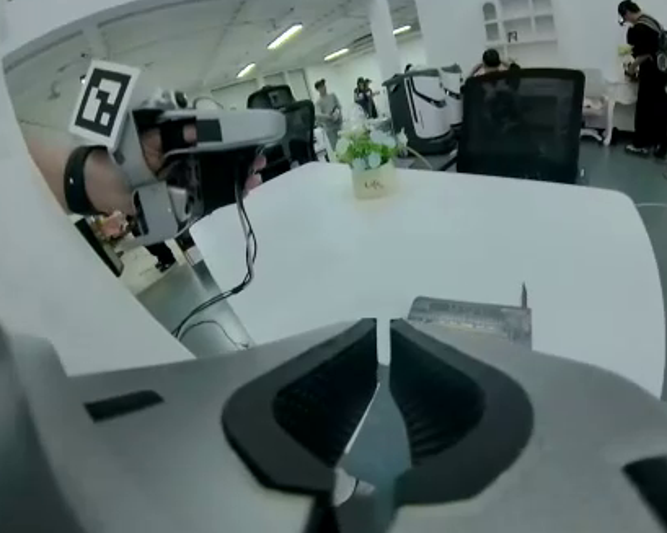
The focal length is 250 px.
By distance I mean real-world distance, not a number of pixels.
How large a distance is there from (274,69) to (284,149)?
4694 mm

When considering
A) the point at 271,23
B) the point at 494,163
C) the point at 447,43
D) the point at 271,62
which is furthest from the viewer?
the point at 271,62

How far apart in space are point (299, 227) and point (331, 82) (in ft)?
20.04

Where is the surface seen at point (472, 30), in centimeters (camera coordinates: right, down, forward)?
(179.5, -314.1, 193.5)

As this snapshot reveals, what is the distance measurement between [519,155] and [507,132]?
0.10 metres

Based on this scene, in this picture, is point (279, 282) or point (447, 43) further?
point (447, 43)

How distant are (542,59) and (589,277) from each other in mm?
3541

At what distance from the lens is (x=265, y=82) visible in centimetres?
446.9

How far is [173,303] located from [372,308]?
7.656 ft

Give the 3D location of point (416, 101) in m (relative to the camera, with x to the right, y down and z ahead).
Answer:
(0.957, -1.952, 2.353)

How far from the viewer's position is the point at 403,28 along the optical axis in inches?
149.07

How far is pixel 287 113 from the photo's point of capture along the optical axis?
133.5 cm

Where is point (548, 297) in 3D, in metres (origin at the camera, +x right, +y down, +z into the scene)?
(0.264, 0.056, 0.243)

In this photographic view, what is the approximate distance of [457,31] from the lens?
210.4cm

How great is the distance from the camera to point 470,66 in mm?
2320

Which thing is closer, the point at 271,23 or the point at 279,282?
the point at 279,282

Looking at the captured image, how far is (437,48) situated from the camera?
2.51 meters

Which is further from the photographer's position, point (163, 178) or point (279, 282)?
point (279, 282)

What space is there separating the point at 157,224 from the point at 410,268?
32.9cm

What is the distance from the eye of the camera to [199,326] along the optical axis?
1.74m

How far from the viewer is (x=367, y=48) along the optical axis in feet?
12.52

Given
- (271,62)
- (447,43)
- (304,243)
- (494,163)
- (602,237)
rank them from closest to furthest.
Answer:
(602,237) → (304,243) → (494,163) → (447,43) → (271,62)

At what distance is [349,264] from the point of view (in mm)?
436
